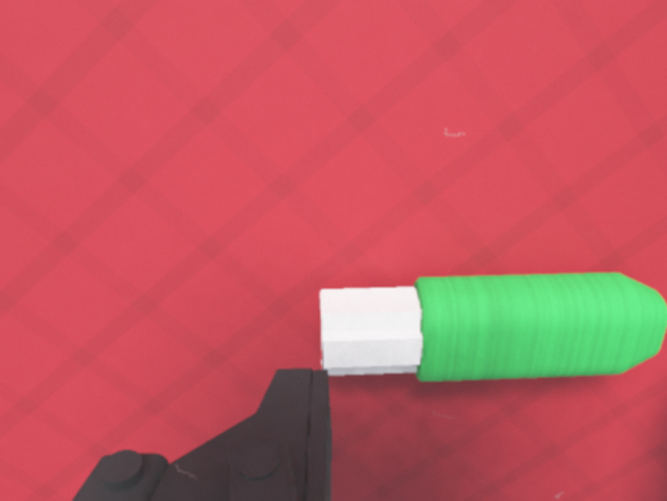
**Question:** How far back from the lens is the spot at (653, 329)?
a. 9.7 cm
b. 3.2 cm
c. 4.6 cm
d. 6.7 cm
**Answer:** a. 9.7 cm

**Question:** please estimate depth for the plug seen at (493, 327)
a. 5.2 cm
b. 2.8 cm
c. 9.5 cm
**Answer:** c. 9.5 cm

**Question:** Tell me the distance from the camera to the spot at (3, 233).
a. 9.7 cm
b. 5.5 cm
**Answer:** a. 9.7 cm

**Question:** Check if the spot at (578, 387) is closer to camera than the spot at (639, 142).
a. No
b. Yes
**Answer:** a. No

**Question:** Does the spot at (443, 253) sit beyond the 20 cm mark from the camera?
a. No
b. Yes
**Answer:** a. No

**Question:** What's the camera depth reading for the spot at (635, 311)?
a. 5.5 cm
b. 16.5 cm
c. 9.5 cm
**Answer:** c. 9.5 cm

